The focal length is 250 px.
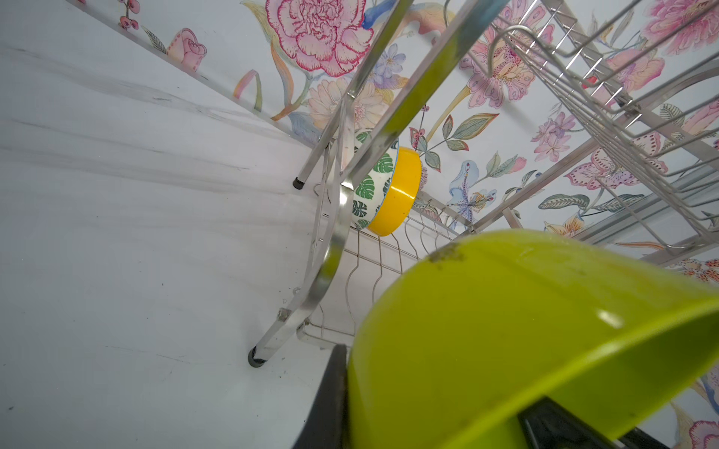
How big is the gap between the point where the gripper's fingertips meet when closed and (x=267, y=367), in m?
0.17

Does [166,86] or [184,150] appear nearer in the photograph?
[184,150]

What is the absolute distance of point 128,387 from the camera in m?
0.17

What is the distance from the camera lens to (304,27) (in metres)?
0.39

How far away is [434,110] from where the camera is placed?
475mm

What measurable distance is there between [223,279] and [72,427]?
122 mm

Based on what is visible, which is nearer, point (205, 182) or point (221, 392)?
point (221, 392)

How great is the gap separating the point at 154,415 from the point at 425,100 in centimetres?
25.9

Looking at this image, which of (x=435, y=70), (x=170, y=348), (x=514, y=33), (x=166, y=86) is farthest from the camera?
(x=514, y=33)

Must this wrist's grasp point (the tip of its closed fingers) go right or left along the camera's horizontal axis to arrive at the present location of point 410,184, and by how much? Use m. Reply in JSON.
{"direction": "right", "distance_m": 0.060}

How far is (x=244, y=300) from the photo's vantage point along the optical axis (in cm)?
24.8

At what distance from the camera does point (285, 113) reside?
476mm

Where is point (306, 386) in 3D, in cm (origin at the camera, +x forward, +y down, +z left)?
(23.6, 14.7, 4.6)

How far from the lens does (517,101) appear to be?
46.0cm

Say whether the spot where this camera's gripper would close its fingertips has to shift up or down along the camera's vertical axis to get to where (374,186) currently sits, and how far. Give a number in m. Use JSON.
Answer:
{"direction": "up", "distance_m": 0.082}

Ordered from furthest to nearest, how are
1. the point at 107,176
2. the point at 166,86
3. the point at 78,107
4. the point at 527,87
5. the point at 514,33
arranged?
the point at 527,87, the point at 514,33, the point at 166,86, the point at 78,107, the point at 107,176

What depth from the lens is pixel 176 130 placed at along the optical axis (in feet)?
1.04

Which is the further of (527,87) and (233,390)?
(527,87)

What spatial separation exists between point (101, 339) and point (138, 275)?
0.160 feet

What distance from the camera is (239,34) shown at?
1.307ft

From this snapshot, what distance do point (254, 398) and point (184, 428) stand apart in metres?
0.05

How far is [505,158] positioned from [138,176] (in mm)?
613

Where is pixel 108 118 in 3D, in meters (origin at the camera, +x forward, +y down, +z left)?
(0.274, -0.103, 0.270)

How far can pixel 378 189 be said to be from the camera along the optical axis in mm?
255

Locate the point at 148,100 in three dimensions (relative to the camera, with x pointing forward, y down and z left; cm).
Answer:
(31.8, -14.0, 26.2)

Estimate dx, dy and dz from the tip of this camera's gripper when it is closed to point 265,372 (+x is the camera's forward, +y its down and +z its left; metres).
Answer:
(0.129, 0.076, 0.079)

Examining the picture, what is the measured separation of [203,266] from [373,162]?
193mm
